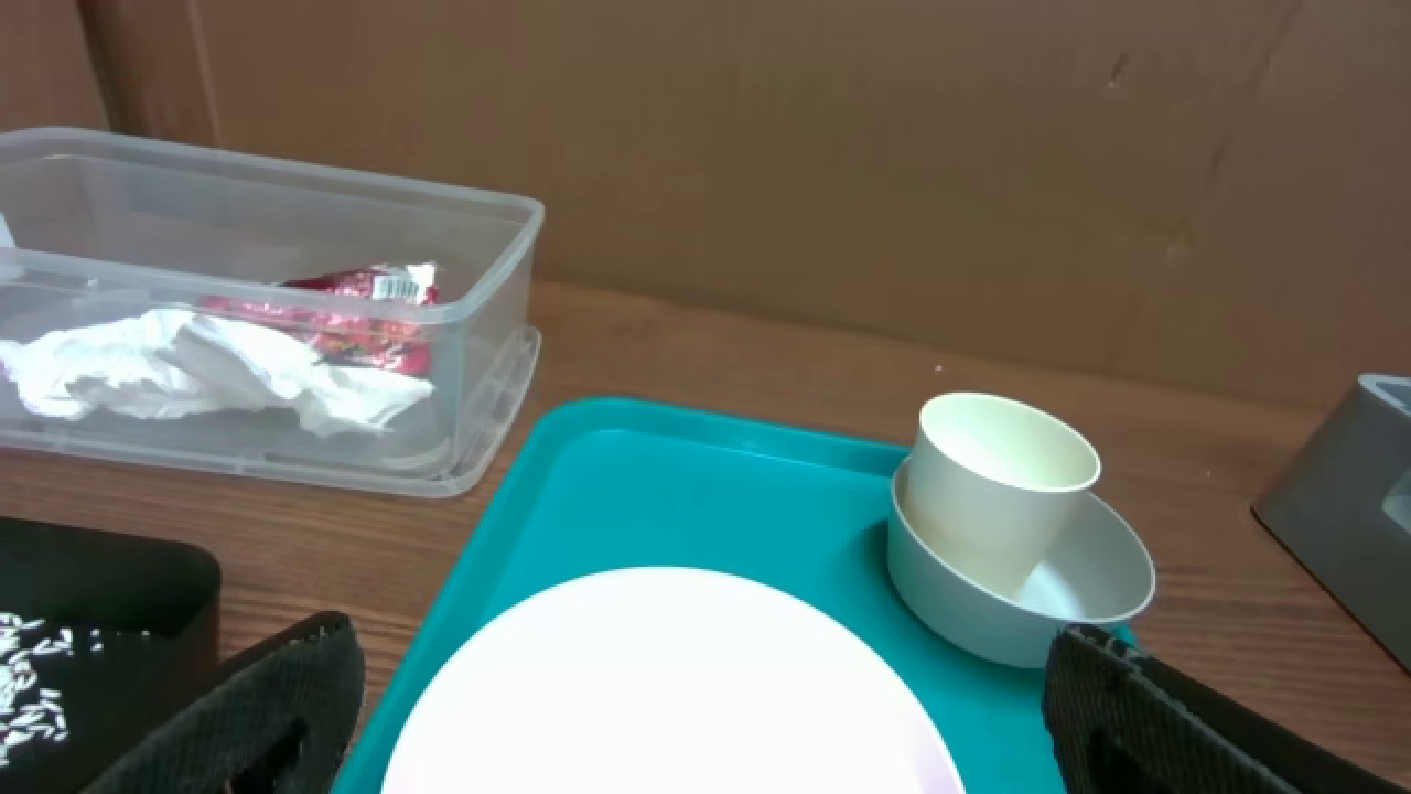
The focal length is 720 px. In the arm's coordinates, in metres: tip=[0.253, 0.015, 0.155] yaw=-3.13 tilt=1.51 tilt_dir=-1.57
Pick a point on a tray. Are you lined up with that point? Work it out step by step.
Tray: at (649, 484)
Going straight down, the gripper lands: below the picture
Offset right in the picture: about -0.006 m
Offset up in the picture: about 0.250 m
Picture right, in the arm's axes = (cos(yaw), sin(yaw)) = (cos(-3.13), sin(-3.13)) = (-1.000, -0.012)
Picture up, in the arm's axes = (-sin(yaw), cos(yaw)) = (0.012, -1.000)
Move = offset right * picture right + offset up * picture up = -0.006 * (-1.000, -0.012) + 0.250 * (0.012, -1.000) = (0.009, -0.250) m
Goal = tip + move = (0.253, 0.015) + (0.009, -0.250) = (0.262, -0.235) m
Distance to move = sqrt(0.009^2 + (-0.250)^2) = 0.250 m
Lined up (within 0.02 m)? 0.250 >= 0.02, so no
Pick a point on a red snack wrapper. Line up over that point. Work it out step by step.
Red snack wrapper: at (356, 340)
Going straight down, the gripper lands: below the picture
Offset right in the picture: about -0.146 m
Offset up in the picture: about 0.224 m
Picture right, in the arm's axes = (cos(yaw), sin(yaw)) = (cos(-3.13), sin(-3.13)) = (-1.000, -0.012)
Picture up, in the arm's axes = (-sin(yaw), cos(yaw)) = (0.012, -1.000)
Move = offset right * picture right + offset up * picture up = -0.146 * (-1.000, -0.012) + 0.224 * (0.012, -1.000) = (0.149, -0.222) m
Goal = tip + move = (0.253, 0.015) + (0.149, -0.222) = (0.402, -0.207) m
Distance to move = sqrt(0.149^2 + (-0.222)^2) = 0.267 m
Already lined up (within 0.02 m)? 0.267 >= 0.02, so no
